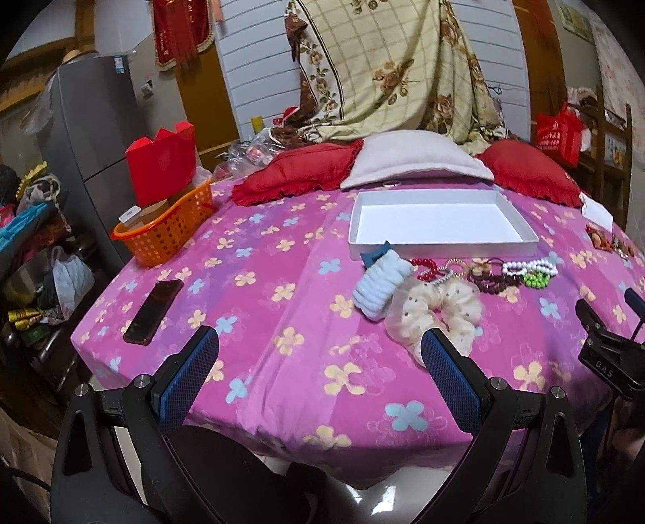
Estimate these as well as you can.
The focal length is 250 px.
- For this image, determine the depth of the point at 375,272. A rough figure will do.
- Approx. 293 millimeters.
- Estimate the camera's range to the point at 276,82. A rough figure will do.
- Approx. 1079 millimeters.
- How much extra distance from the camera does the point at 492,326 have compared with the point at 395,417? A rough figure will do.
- Approx. 46 millimeters.
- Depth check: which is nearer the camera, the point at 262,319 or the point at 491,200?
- The point at 262,319.
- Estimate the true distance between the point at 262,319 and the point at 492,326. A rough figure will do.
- Approx. 304 millimeters.
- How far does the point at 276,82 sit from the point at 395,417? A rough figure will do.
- Approx. 1473 millimeters.
